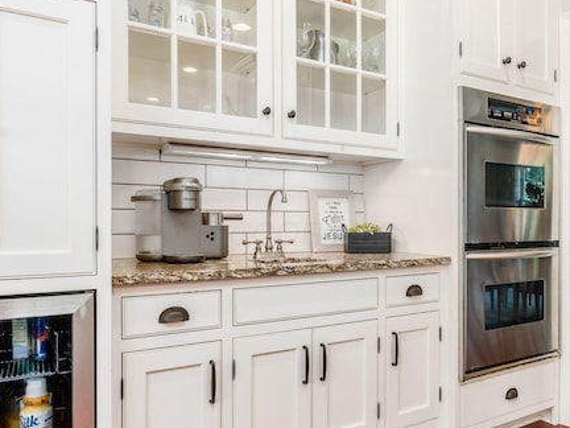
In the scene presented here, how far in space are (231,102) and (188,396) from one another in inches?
46.8

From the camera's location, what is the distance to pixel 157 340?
5.11 ft

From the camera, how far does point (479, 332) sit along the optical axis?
7.13ft

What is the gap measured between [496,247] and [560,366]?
2.73 feet

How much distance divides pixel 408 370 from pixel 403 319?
0.76 feet

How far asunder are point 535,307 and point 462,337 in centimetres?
54

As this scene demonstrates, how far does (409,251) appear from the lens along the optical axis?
93.0 inches

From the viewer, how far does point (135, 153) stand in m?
2.16

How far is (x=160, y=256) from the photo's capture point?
1.88m

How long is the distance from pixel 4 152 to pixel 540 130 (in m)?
2.34

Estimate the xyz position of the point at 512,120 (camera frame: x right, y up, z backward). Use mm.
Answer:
(1116, 456, -2298)

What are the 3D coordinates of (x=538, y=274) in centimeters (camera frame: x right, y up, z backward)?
(131, -31, -238)

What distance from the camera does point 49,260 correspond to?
1.37m

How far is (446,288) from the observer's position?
2.13 metres

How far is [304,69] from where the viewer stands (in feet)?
7.28

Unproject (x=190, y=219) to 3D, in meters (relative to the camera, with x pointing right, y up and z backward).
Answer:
(-0.36, -0.02, -1.88)

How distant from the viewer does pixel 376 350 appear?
1971mm

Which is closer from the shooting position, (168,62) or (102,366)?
(102,366)

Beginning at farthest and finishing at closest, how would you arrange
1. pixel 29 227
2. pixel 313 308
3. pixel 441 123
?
pixel 441 123, pixel 313 308, pixel 29 227

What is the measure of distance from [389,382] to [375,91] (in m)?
1.40

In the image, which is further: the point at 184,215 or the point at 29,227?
the point at 184,215

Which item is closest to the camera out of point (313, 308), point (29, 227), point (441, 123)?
point (29, 227)
